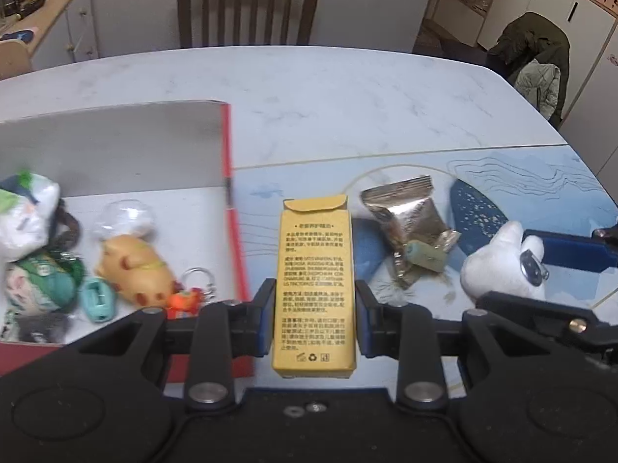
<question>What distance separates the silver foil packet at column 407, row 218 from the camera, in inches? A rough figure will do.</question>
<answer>13</answer>
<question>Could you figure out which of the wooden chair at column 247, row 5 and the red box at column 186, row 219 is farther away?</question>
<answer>wooden chair</answer>
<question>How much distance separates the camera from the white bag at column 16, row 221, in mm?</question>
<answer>228</answer>
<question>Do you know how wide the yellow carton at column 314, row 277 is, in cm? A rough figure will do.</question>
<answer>3</answer>
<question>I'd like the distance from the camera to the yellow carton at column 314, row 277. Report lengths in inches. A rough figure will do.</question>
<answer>6</answer>
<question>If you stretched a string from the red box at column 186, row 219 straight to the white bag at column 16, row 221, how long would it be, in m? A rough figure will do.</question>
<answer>0.17</answer>
